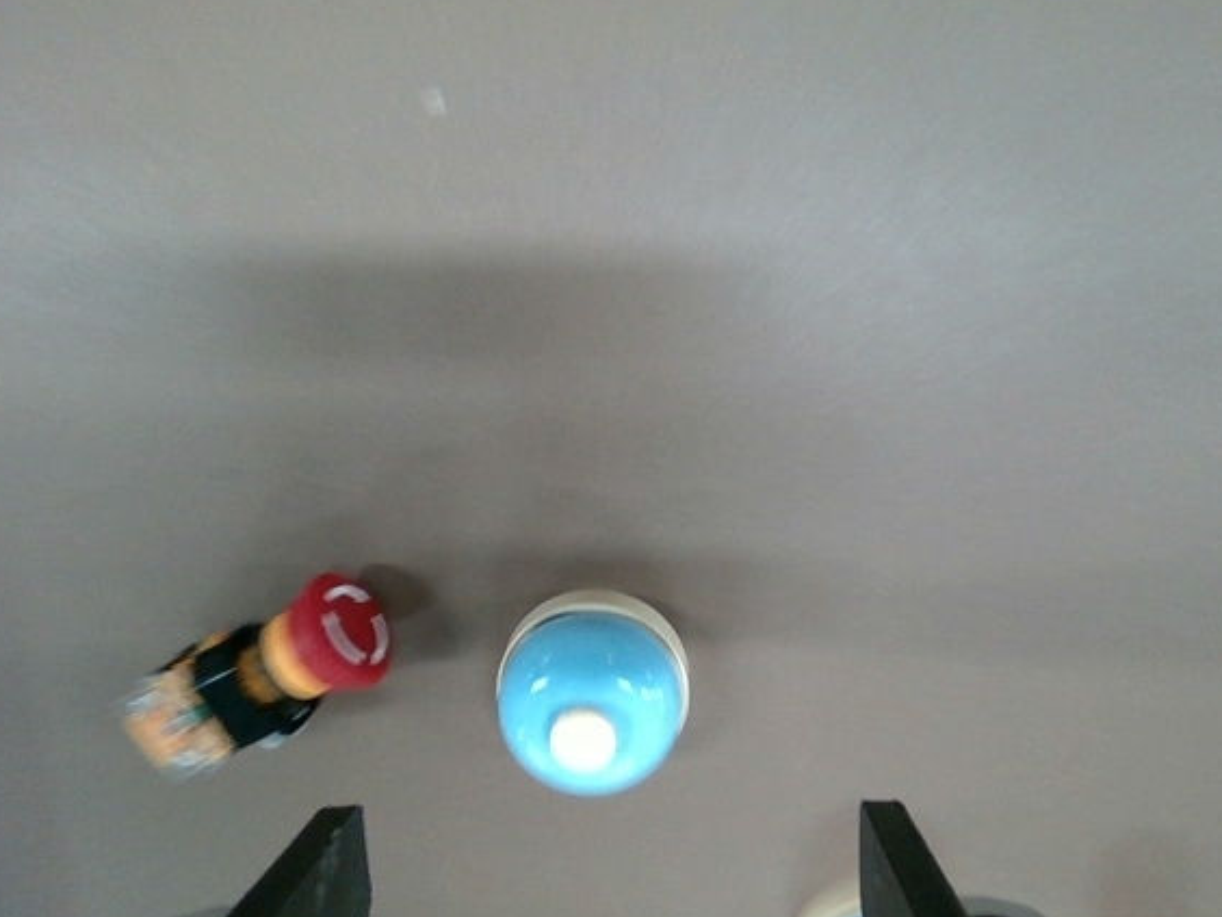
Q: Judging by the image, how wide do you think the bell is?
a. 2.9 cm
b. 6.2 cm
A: b
